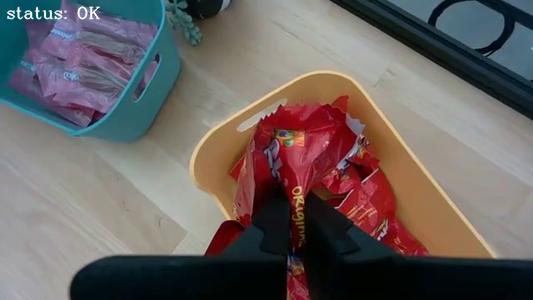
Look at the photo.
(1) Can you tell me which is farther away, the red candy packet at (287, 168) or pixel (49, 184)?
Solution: Pixel (49, 184).
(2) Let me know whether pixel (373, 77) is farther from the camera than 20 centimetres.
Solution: Yes.
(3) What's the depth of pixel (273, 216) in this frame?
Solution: 7.8 centimetres.
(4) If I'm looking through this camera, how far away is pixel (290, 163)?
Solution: 9.1 centimetres.
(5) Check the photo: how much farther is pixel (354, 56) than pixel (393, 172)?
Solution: 8.2 centimetres.
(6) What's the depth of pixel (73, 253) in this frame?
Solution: 26.3 centimetres.
